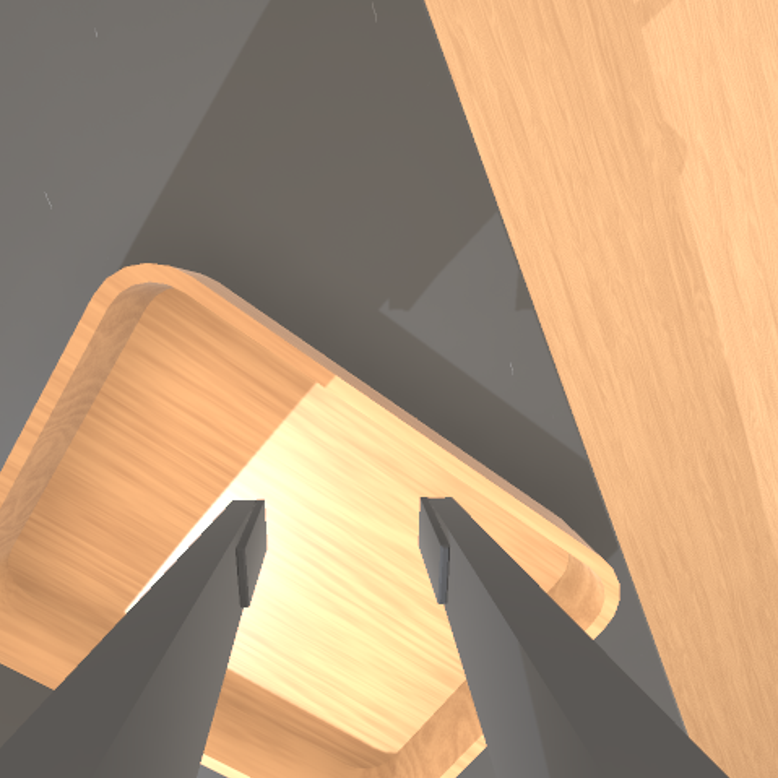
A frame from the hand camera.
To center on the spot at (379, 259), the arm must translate right.
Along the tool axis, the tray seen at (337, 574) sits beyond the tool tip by 9 cm.
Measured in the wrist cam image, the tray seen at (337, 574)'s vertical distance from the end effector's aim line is 8 cm down.
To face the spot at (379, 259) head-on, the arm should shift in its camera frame up.
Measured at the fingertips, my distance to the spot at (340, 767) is 23 cm.
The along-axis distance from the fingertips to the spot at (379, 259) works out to 9 cm.
